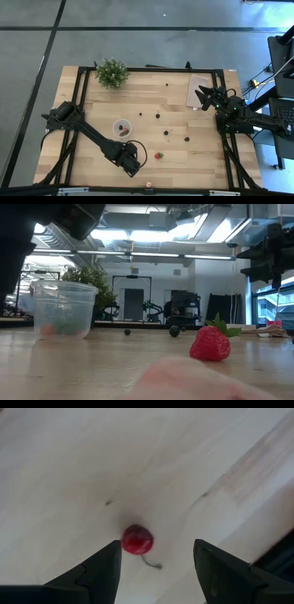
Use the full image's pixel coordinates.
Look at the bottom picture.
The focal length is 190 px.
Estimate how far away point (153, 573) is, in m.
0.174
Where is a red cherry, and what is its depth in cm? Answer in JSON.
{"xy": [138, 539], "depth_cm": 14.1}
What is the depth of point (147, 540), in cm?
14.2
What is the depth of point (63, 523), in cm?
14.6
